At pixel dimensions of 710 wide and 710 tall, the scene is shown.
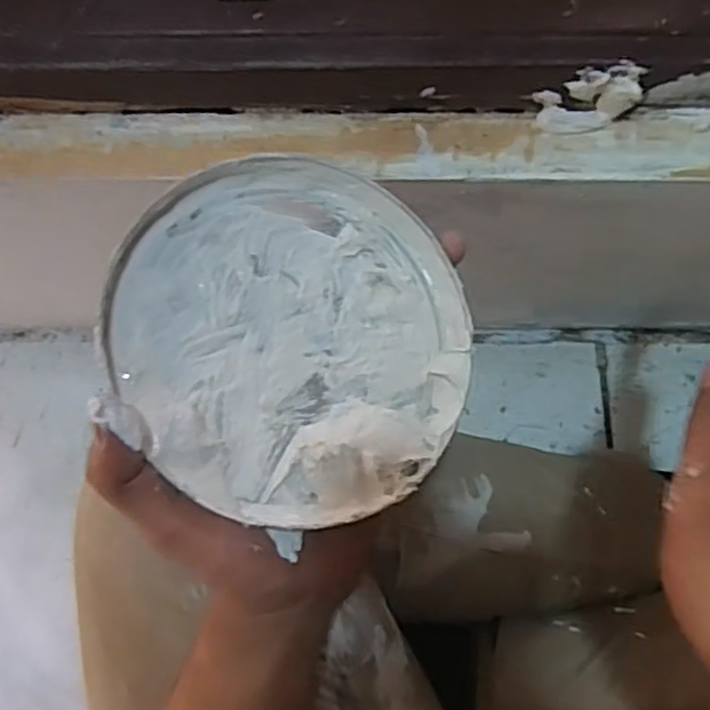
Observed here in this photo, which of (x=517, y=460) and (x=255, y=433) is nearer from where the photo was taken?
(x=255, y=433)

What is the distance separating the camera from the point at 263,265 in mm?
313

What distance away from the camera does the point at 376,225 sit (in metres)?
0.33

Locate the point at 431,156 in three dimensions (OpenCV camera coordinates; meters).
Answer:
(0.034, -0.095, 0.358)

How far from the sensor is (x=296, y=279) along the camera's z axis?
1.036 ft

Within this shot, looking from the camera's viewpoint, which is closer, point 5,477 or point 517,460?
point 517,460

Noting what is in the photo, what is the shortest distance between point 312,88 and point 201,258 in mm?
108

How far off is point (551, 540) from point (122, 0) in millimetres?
397

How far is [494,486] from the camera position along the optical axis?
48.9 cm

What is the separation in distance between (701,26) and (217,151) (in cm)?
21.9

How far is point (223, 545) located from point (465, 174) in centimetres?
20.5

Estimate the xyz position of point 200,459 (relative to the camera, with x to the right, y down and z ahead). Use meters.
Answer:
(-0.060, 0.039, 0.279)

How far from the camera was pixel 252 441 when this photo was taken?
0.29 m

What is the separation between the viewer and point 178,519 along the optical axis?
27.2 cm

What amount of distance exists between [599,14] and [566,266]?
274mm

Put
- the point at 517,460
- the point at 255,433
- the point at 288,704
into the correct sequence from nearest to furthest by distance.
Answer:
the point at 255,433, the point at 288,704, the point at 517,460

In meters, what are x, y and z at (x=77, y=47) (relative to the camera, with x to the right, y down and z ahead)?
(-0.124, -0.136, 0.317)

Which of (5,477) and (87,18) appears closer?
(87,18)

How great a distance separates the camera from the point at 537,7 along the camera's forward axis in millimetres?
333

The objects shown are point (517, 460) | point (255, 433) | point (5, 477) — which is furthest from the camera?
point (5, 477)

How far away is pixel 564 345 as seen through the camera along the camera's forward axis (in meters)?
0.66

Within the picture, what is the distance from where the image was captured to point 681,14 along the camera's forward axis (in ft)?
1.12

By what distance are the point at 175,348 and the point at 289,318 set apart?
5.0 centimetres
